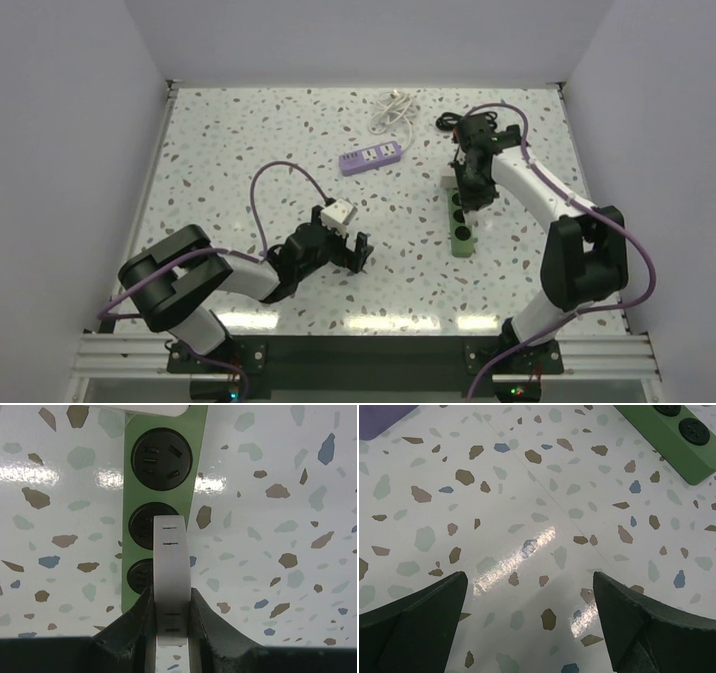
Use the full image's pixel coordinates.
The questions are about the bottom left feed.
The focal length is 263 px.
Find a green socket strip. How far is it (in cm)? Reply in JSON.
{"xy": [157, 495], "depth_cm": 16.9}
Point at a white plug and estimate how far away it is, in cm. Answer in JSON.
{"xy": [172, 552], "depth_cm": 12.7}
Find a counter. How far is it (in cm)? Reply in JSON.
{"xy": [276, 532], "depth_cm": 22.9}
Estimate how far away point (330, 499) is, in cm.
21.6
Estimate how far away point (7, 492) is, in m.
0.186
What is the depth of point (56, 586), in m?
0.239
